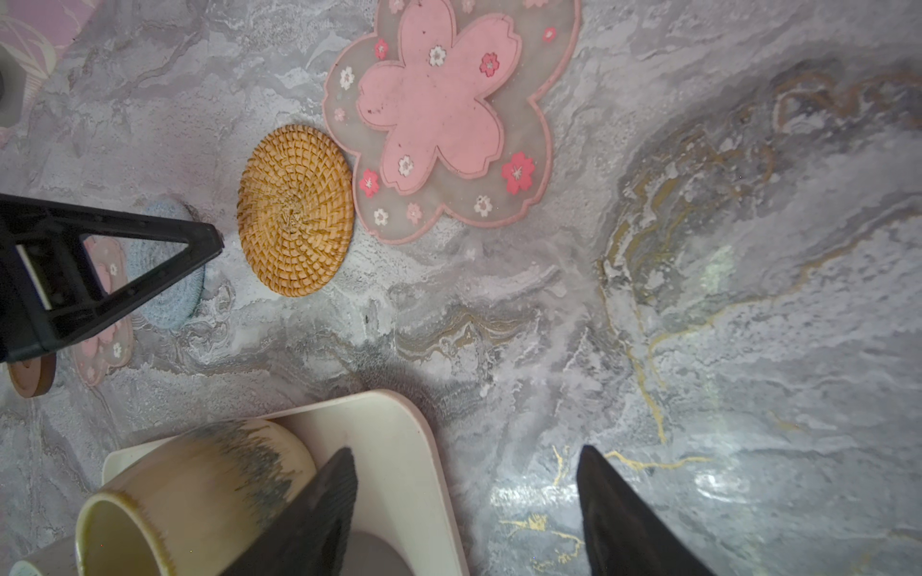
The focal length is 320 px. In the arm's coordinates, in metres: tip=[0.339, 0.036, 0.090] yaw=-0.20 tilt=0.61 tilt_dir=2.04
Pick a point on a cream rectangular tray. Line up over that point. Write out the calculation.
Cream rectangular tray: at (372, 423)
Going straight down, the gripper lands at: (521, 385)
Gap right in the image ≈ -0.092 m
Gap up in the image ≈ -0.031 m
Image right, in the arm's axes = (cos(yaw), sin(yaw)) = (cos(-0.20), sin(-0.20)) = (0.980, -0.199)
Image up, in the arm's axes = (-sin(yaw), cos(yaw)) = (0.199, 0.980)
Move = gap right * image right + gap up * image up = -0.092 * (0.980, -0.199) + (-0.031) * (0.199, 0.980) = (-0.096, -0.012) m
New position = tip + move = (0.339, 0.036) + (-0.096, -0.012) = (0.243, 0.024) m
Distance to move = sqrt((-0.096)^2 + (-0.012)^2) = 0.097 m
Lined up already (within 0.02 m)? 0.097 >= 0.02, so no
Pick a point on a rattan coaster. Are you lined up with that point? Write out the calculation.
Rattan coaster: at (296, 212)
Going straight down, the gripper lands at: (521, 385)
Gap right in the image ≈ -0.151 m
Gap up in the image ≈ 0.094 m
Image right, in the arm's axes = (cos(yaw), sin(yaw)) = (cos(-0.20), sin(-0.20)) = (0.980, -0.199)
Image up, in the arm's axes = (-sin(yaw), cos(yaw)) = (0.199, 0.980)
Move = gap right * image right + gap up * image up = -0.151 * (0.980, -0.199) + 0.094 * (0.199, 0.980) = (-0.129, 0.122) m
New position = tip + move = (0.339, 0.036) + (-0.129, 0.122) = (0.210, 0.158) m
Distance to move = sqrt((-0.129)^2 + 0.122^2) = 0.178 m
Lined up (within 0.02 m)? 0.178 >= 0.02, so no
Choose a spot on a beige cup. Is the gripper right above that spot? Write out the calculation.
Beige cup: at (184, 510)
Going straight down, the gripper lands at: (521, 385)
Gap right in the image ≈ -0.137 m
Gap up in the image ≈ -0.047 m
Image right, in the arm's axes = (cos(yaw), sin(yaw)) = (cos(-0.20), sin(-0.20)) = (0.980, -0.199)
Image up, in the arm's axes = (-sin(yaw), cos(yaw)) = (0.199, 0.980)
Move = gap right * image right + gap up * image up = -0.137 * (0.980, -0.199) + (-0.047) * (0.199, 0.980) = (-0.144, -0.019) m
New position = tip + move = (0.339, 0.036) + (-0.144, -0.019) = (0.195, 0.017) m
Distance to move = sqrt((-0.144)^2 + (-0.019)^2) = 0.145 m
Lined up (within 0.02 m)? 0.145 >= 0.02, so no
